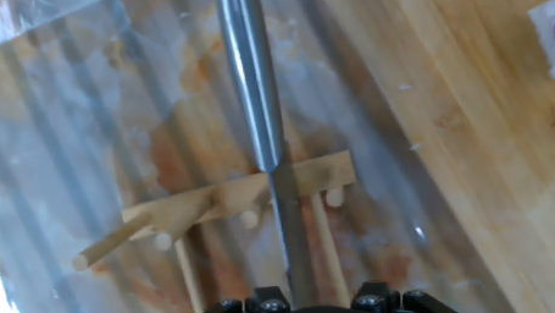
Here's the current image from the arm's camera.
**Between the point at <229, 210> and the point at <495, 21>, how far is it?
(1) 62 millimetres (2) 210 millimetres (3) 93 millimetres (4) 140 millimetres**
(2)

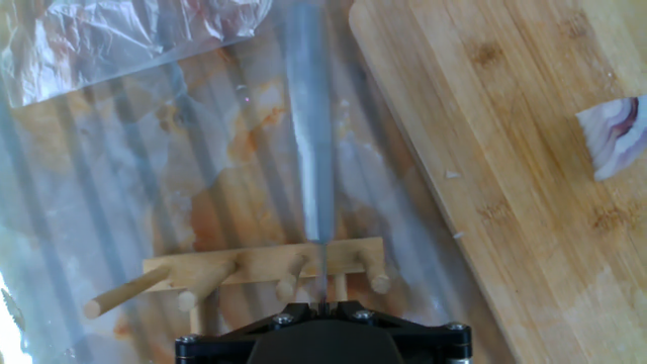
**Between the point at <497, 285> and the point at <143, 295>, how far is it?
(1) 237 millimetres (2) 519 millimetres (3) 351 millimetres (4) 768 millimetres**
(1)

